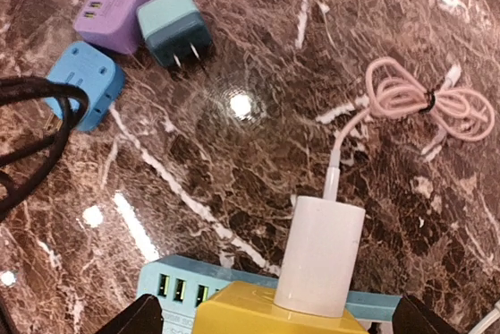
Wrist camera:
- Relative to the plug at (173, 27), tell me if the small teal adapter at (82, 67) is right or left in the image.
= left
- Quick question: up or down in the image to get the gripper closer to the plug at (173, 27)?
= up
